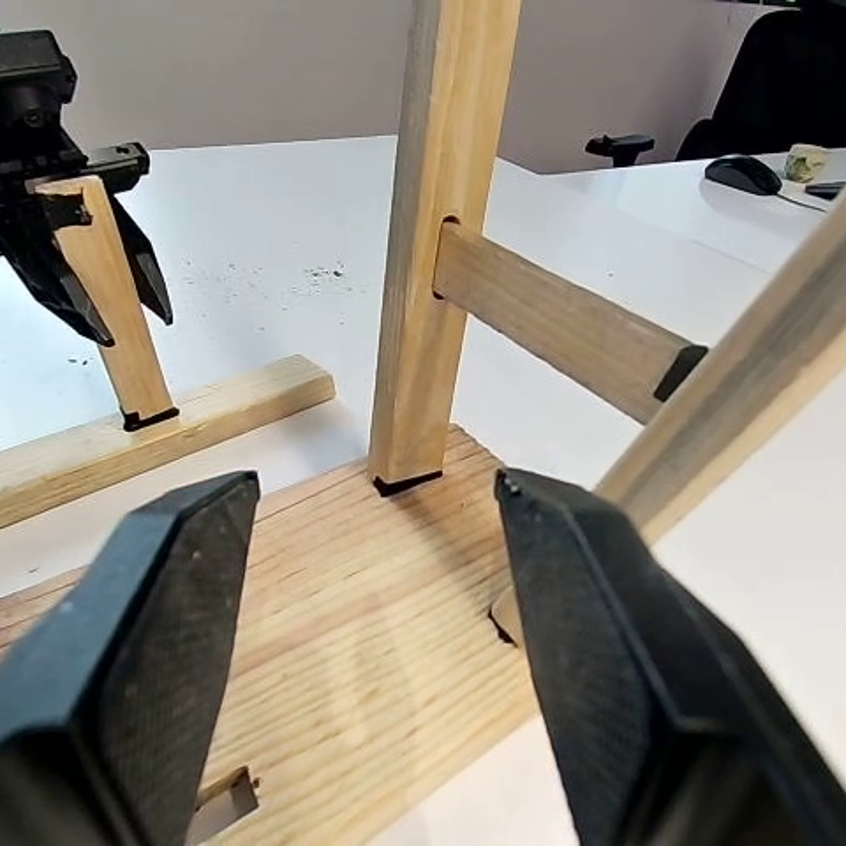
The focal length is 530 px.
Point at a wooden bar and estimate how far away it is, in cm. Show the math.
Position in the image: (591, 339)
Endpoints: (533, 353), (569, 282)
Apparent size = √((569 − 533)² + (353 − 282)²) = 80 px
Physical size ≈ 2.4 cm
Distance = focal length × physical size / apparent size = 530 × 2.4 / 80 = 15.9 cm
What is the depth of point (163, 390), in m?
0.29
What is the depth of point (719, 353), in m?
0.12
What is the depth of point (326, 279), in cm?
45.3
